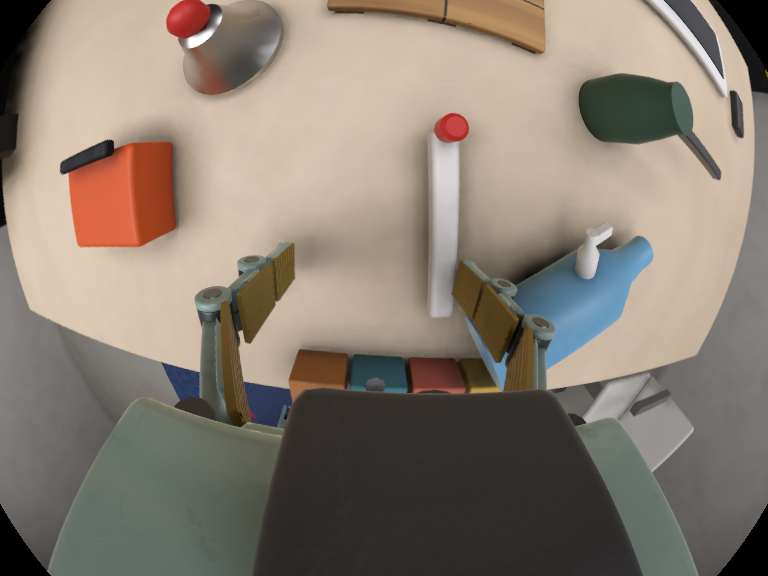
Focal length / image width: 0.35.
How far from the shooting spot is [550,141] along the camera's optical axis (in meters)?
0.185

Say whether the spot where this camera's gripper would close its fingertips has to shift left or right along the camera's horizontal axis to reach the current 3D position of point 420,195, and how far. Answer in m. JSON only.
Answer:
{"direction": "right", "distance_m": 0.035}

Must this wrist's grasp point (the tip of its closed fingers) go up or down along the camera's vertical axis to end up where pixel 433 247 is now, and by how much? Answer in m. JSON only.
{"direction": "up", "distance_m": 0.022}

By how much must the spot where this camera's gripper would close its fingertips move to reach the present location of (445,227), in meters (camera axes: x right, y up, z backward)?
(0.053, 0.037, 0.006)

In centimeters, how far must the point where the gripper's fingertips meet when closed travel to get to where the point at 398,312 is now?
6.6

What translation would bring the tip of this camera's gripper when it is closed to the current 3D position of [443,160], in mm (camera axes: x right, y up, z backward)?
(49, 83, 29)

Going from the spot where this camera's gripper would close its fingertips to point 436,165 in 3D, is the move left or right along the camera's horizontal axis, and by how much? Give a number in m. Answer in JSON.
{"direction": "right", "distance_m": 0.044}

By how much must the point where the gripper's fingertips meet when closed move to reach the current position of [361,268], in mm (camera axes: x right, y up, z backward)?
(-15, 7, -31)

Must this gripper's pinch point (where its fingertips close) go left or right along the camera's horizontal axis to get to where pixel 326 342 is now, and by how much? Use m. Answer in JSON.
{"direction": "left", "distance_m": 0.055}

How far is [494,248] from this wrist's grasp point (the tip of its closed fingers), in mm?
114

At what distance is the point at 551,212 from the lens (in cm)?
21.6

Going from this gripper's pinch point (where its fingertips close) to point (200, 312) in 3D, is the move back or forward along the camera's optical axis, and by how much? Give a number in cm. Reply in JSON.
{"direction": "back", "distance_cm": 9.4}

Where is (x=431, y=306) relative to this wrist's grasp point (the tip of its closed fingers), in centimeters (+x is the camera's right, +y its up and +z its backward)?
(4.7, -2.7, -2.8)

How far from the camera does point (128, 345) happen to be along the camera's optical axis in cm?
27.4

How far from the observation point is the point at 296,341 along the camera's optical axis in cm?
27.0

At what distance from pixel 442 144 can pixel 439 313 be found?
14.2 cm

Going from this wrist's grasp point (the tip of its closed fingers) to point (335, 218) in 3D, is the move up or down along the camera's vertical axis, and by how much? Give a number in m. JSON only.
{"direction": "up", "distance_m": 0.048}

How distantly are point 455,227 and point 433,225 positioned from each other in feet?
0.058

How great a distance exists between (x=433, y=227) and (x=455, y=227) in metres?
0.018

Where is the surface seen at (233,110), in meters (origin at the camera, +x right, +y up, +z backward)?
(-0.128, 0.151, -0.165)
